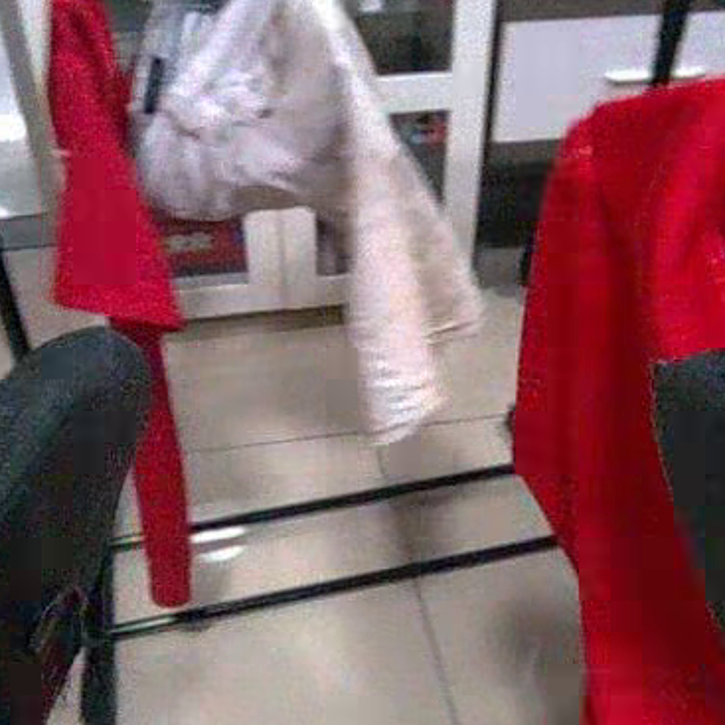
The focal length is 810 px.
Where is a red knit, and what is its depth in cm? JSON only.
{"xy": [113, 271], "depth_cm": 59.5}
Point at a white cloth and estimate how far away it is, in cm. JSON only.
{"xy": [267, 119], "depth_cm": 66.2}
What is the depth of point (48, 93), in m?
0.622
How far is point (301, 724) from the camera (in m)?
0.881
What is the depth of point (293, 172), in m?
0.678
